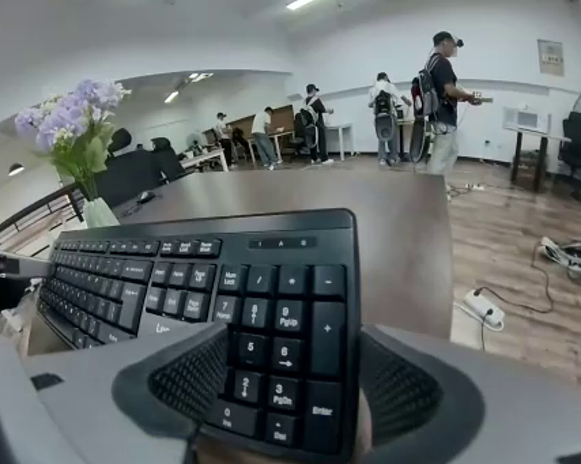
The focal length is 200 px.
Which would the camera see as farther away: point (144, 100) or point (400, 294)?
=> Point (144, 100)
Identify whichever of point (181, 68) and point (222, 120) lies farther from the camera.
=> Point (222, 120)
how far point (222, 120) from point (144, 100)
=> 10.2 feet
